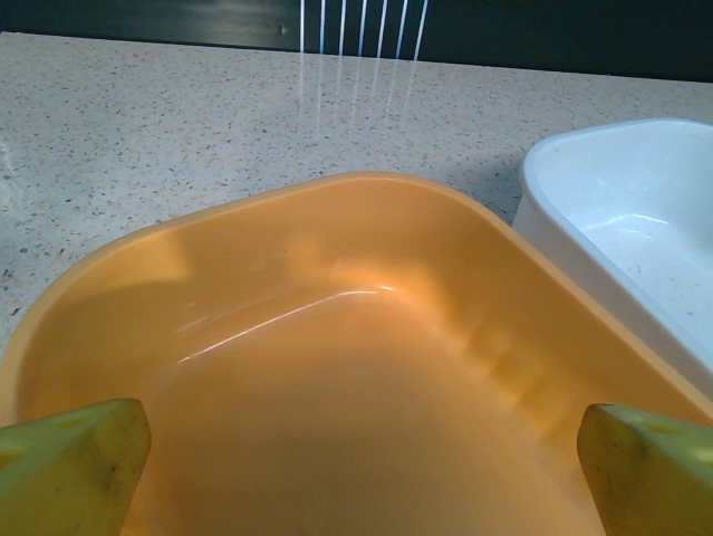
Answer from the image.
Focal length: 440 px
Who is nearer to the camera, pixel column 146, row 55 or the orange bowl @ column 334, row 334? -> Closer: the orange bowl @ column 334, row 334
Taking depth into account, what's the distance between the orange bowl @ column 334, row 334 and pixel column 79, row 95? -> That's roughly 27.7 cm.
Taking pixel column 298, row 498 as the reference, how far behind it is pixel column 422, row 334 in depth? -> Roughly 4.9 cm farther from the camera.
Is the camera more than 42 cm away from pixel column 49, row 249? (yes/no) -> No.
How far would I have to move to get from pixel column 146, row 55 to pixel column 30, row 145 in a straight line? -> It's about 14.8 cm.
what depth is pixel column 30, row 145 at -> It's 27.1 cm away.
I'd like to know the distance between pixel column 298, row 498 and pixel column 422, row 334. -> Just about 8.6 cm.
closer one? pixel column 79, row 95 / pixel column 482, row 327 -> Pixel column 482, row 327 is closer.
